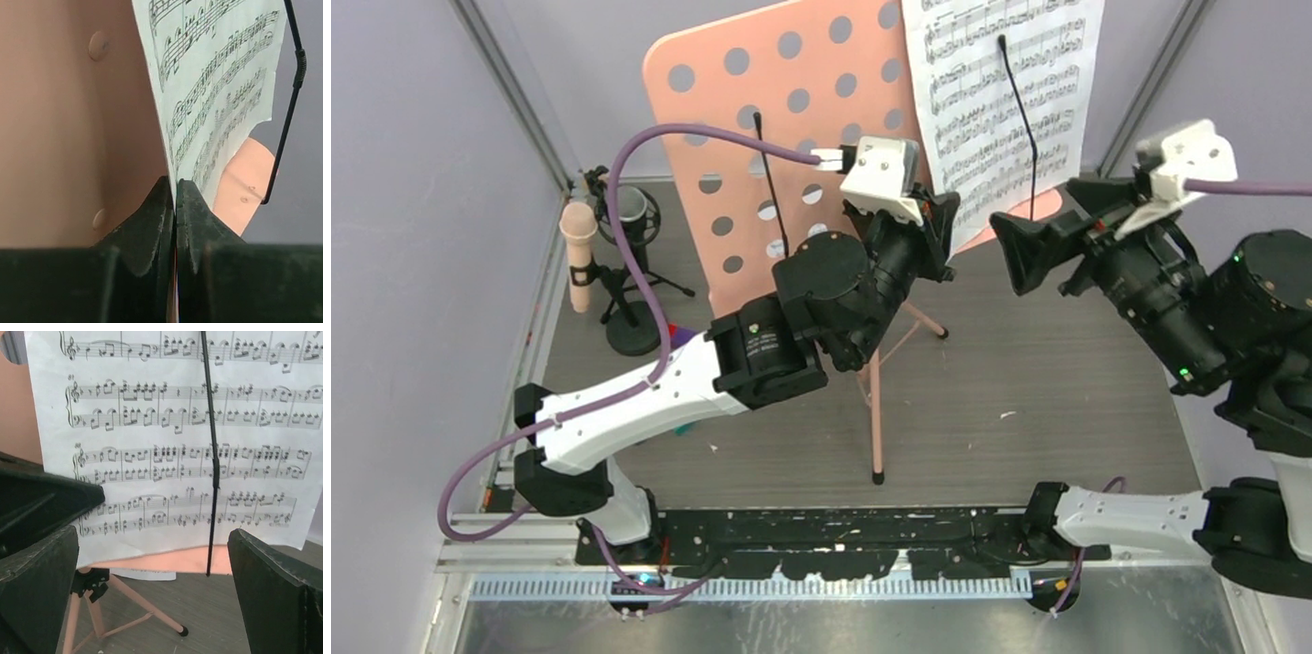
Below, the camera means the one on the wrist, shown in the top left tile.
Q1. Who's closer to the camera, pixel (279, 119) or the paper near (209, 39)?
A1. the paper near (209, 39)

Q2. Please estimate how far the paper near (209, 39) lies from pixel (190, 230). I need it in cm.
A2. 8.3 cm

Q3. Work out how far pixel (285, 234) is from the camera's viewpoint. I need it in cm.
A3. 75.7 cm

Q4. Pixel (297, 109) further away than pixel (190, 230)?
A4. yep

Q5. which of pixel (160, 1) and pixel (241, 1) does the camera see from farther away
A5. pixel (241, 1)

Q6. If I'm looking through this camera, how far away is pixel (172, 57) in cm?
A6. 12.2 cm

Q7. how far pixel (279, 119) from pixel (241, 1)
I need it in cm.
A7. 57.2 cm

